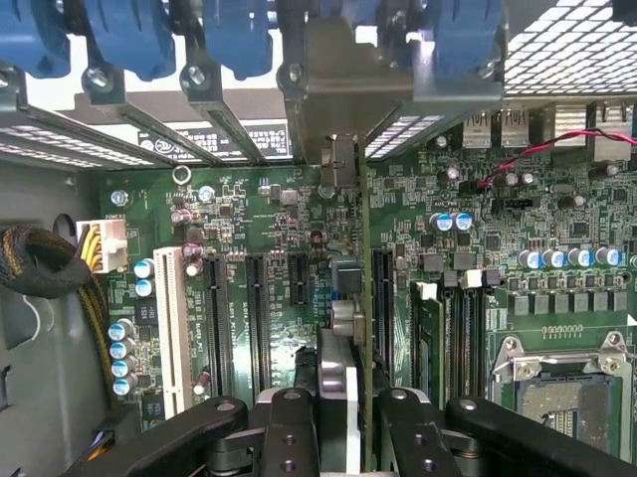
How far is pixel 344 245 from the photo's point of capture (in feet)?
0.638

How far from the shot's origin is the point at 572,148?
0.169m

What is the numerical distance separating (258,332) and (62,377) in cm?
8.6

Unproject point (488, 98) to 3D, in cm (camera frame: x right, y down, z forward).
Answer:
(3.7, -3.1, 8.4)

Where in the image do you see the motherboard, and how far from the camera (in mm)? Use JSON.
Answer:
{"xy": [249, 228], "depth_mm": 192}

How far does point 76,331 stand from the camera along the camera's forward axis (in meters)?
0.177

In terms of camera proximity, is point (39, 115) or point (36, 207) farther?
point (36, 207)

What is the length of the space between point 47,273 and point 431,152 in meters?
0.170

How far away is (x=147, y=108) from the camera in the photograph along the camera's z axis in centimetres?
9.2

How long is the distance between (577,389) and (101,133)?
0.801 ft

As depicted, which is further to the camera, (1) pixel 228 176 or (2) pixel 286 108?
(1) pixel 228 176

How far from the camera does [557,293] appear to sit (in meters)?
0.196

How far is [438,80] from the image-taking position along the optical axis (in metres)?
0.082

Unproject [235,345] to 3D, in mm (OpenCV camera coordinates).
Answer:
(-41, 51, 195)

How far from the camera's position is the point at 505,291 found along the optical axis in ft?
0.653

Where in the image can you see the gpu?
(364, 298)

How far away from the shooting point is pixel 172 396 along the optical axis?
0.184m

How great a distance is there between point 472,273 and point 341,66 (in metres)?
0.130

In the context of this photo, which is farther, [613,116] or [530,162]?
[530,162]
